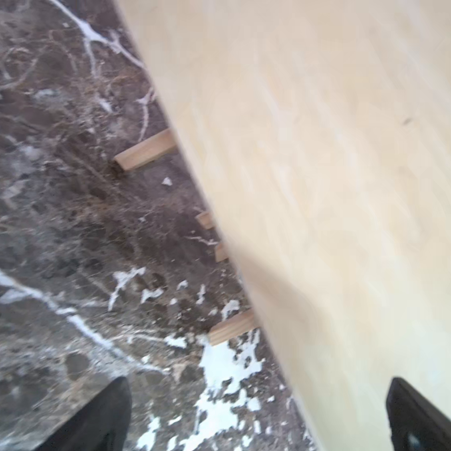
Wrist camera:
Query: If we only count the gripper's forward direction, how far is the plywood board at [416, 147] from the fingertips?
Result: Around 6.8 centimeters forward.
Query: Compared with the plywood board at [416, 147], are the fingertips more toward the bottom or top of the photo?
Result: The fingertips are closer to the bottom edge than the plywood board at [416, 147].
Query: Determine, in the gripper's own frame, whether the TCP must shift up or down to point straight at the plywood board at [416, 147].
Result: Move up.
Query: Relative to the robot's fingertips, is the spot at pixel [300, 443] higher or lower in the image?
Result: The spot at pixel [300, 443] is lower in the image.
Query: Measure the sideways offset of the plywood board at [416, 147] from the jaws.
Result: Should be 7.5 centimeters right.
